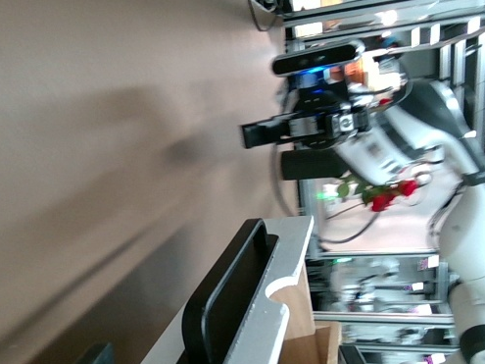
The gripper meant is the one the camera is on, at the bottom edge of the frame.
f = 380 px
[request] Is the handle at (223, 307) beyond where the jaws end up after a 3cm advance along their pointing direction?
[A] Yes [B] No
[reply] A
